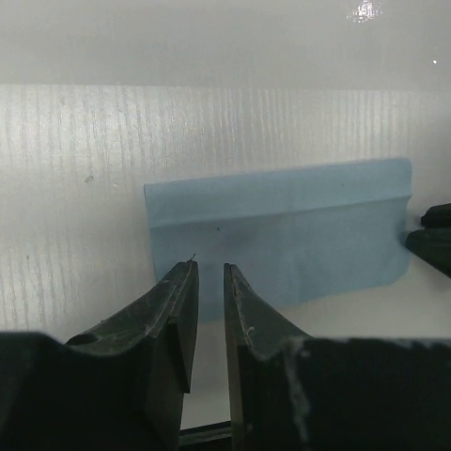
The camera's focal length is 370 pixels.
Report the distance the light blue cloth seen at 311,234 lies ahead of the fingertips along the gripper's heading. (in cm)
3.5cm

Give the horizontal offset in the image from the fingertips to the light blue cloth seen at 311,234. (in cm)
right: 5.4cm

